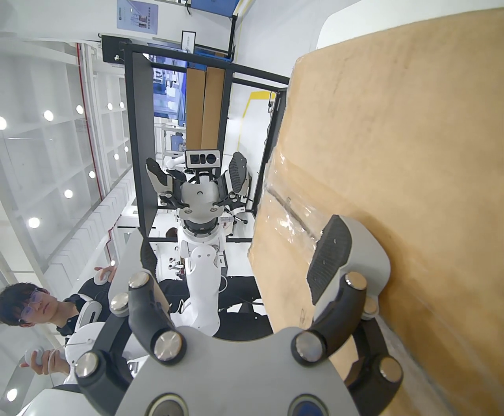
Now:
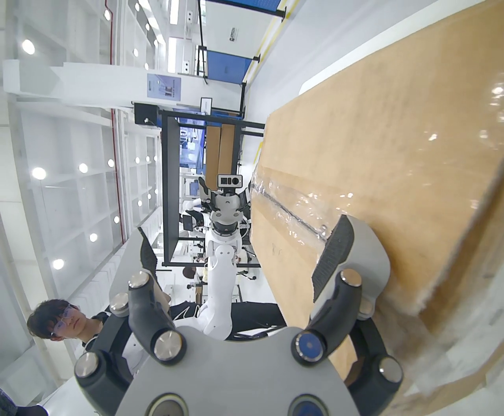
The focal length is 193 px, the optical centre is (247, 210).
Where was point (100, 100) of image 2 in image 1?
[62, 33]
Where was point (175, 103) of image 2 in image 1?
[150, 37]
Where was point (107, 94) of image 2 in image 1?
[69, 24]
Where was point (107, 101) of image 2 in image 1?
[70, 33]
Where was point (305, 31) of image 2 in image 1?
out of view
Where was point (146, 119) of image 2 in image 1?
[116, 57]
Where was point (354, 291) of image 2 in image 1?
on the gripper
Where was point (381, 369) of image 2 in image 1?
on the gripper
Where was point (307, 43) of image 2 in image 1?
out of view
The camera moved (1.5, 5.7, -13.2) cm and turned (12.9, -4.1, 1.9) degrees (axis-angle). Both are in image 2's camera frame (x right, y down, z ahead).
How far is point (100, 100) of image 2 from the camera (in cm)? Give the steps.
Same point in image 1: (62, 33)
Lens distortion: too large to triangulate
Depth by eye ≈ 374.8 cm
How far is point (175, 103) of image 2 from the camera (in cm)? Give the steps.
Same point in image 1: (150, 37)
Lens distortion: too large to triangulate
Depth by eye ≈ 407.0 cm
